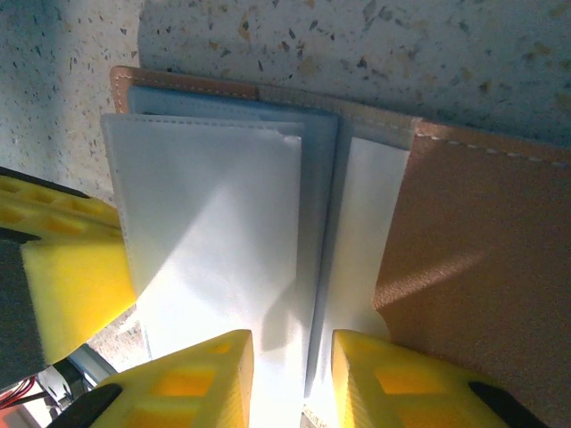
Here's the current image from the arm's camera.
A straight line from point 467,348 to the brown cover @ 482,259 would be 0.8 in long.
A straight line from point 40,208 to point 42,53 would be 3.4 in long.
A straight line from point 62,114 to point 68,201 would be 2.5 in long.
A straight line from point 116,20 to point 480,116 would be 4.5 in long.
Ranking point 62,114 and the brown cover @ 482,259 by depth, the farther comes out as point 62,114.
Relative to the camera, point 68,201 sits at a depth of 4.5 in.
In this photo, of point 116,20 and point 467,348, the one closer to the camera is point 467,348.
